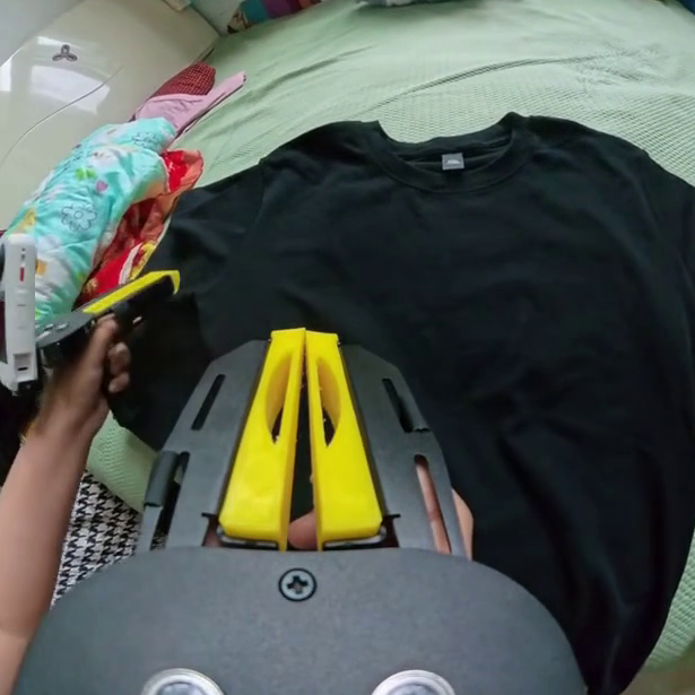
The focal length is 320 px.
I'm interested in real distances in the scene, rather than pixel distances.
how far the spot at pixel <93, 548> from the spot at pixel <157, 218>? 728 mm
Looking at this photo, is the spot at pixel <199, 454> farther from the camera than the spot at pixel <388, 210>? no
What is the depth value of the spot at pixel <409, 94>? 398 mm
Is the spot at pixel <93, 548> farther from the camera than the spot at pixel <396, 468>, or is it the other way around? the spot at pixel <93, 548>
